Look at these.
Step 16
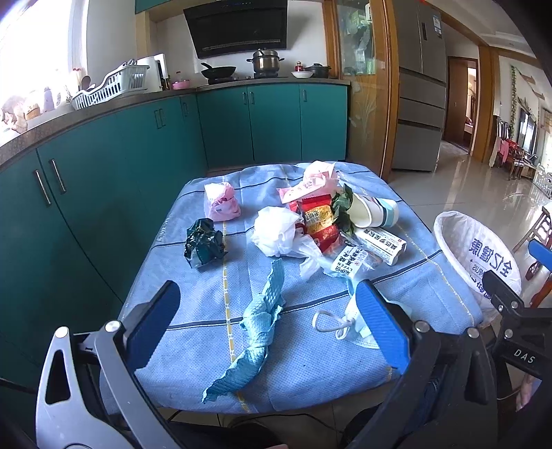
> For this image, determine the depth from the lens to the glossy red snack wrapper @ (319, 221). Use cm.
31.8 cm
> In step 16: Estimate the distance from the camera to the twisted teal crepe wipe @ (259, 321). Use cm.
19.9 cm
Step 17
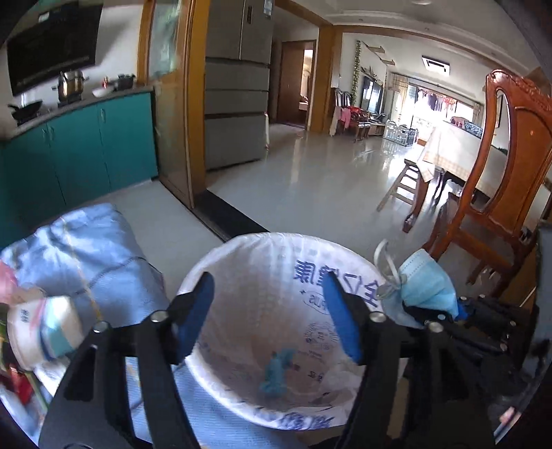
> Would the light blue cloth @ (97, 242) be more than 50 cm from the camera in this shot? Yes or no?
No
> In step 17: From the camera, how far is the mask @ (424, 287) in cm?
12.1 cm
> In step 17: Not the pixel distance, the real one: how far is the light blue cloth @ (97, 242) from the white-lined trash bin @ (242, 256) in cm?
23.9 cm
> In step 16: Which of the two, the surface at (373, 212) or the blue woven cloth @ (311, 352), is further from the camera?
The surface at (373, 212)
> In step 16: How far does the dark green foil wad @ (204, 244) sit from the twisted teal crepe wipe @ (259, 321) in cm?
13.2 cm
